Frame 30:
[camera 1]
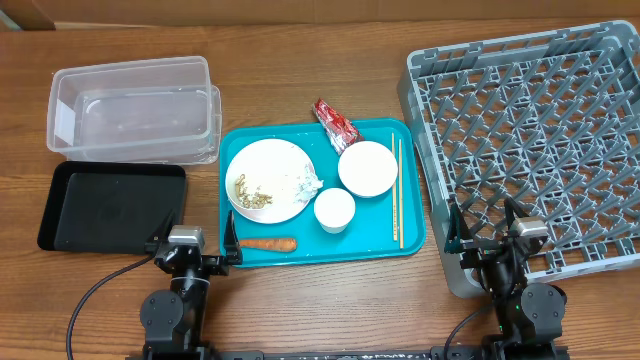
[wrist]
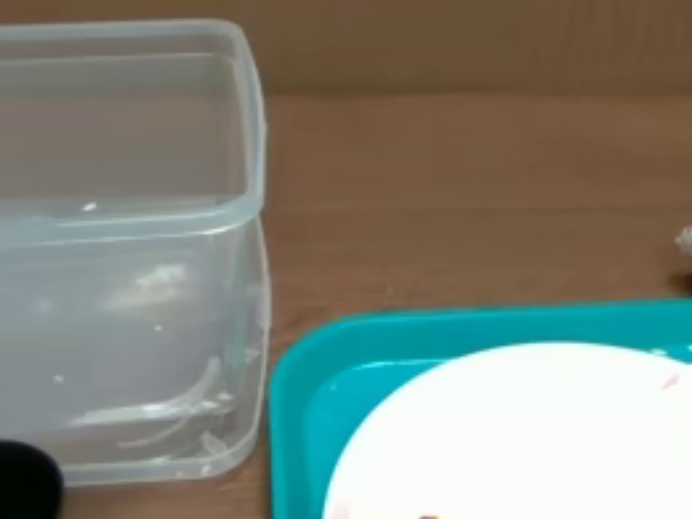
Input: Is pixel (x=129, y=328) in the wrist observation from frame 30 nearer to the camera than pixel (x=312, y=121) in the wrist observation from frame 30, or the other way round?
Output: Pixel (x=129, y=328) in the wrist observation from frame 30.
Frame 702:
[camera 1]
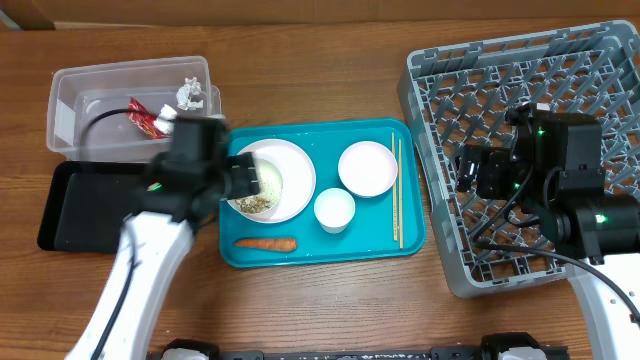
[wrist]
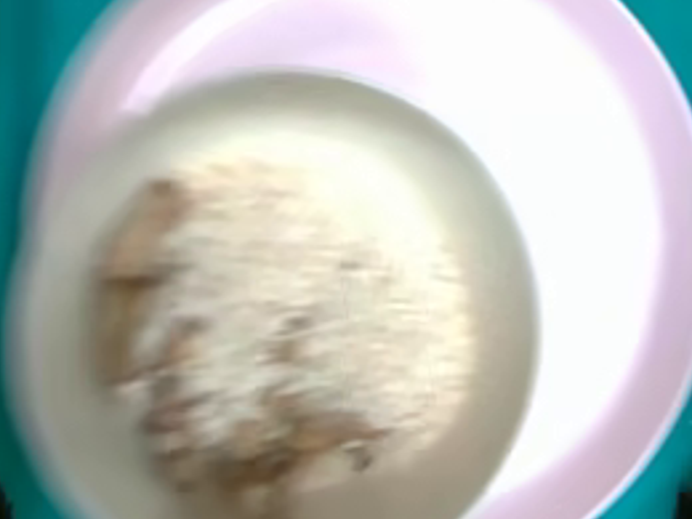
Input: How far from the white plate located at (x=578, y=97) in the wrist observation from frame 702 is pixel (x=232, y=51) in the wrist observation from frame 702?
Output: 3.9 inches.
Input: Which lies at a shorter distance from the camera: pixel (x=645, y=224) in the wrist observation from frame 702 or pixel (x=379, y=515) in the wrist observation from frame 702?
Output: Pixel (x=379, y=515) in the wrist observation from frame 702.
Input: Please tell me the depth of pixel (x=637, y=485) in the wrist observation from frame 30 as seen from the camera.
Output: 12.0 inches.
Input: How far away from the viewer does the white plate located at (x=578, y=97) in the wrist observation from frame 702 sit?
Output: 9.8 inches.
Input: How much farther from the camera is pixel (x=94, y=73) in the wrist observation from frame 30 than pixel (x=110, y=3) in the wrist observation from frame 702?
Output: 7.1 inches.
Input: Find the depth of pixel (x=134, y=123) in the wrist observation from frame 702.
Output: 8.6 inches.
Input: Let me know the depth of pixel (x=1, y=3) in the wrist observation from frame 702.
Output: 8.7 inches.
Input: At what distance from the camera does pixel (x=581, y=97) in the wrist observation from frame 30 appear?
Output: 24.1 inches.
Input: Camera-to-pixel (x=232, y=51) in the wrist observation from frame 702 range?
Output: 9.2 inches.
